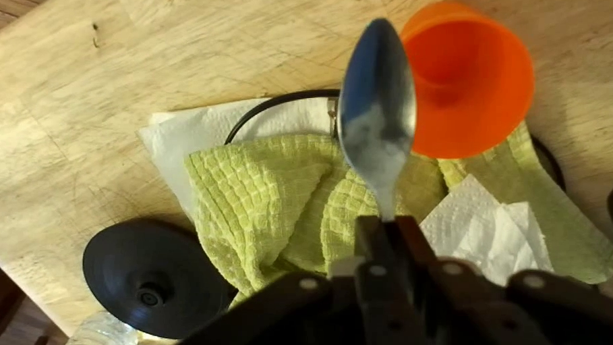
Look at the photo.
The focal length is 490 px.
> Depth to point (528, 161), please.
roughly 33.6 cm
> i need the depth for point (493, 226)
roughly 31.9 cm
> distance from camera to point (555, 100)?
roughly 33.3 cm
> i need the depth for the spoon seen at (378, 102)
roughly 15.2 cm
